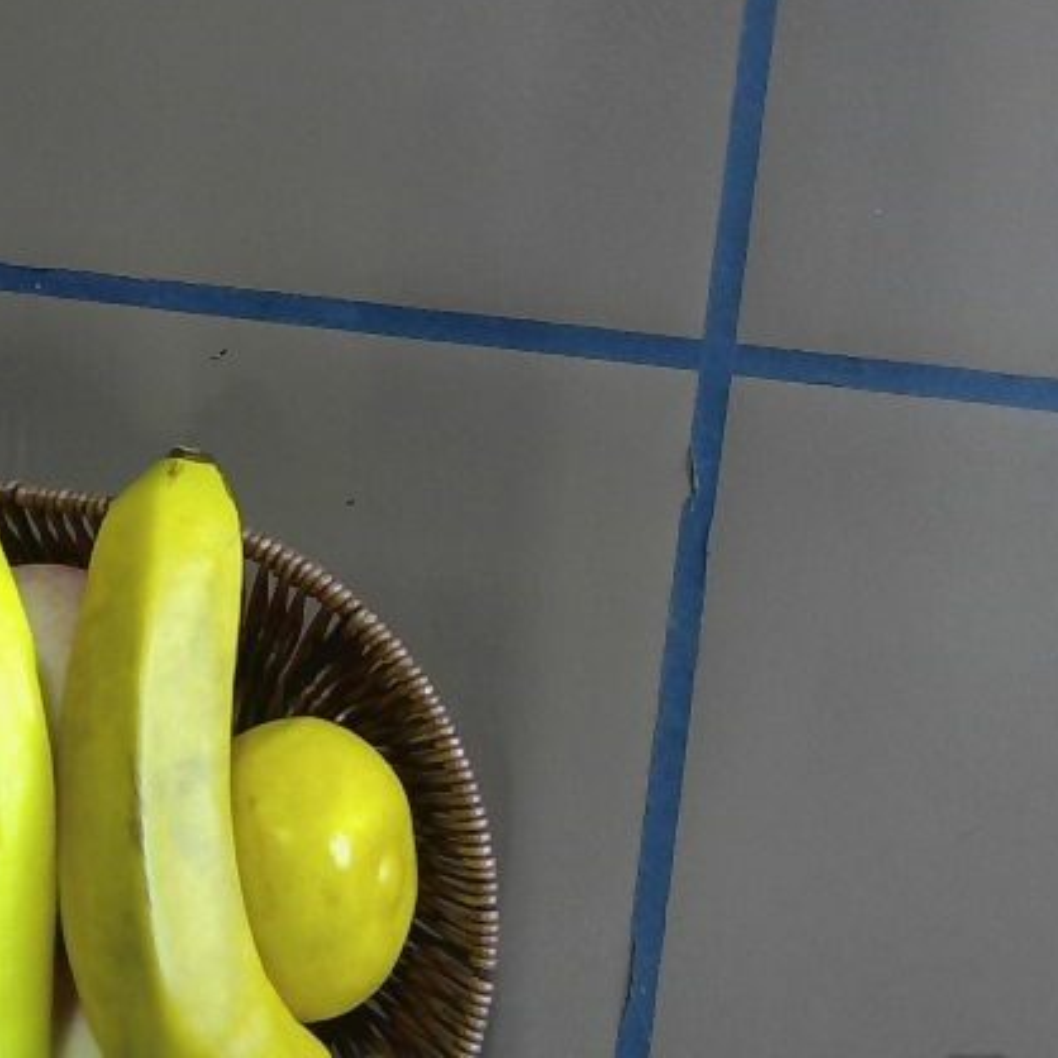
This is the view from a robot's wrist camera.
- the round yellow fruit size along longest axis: 0.077 metres.
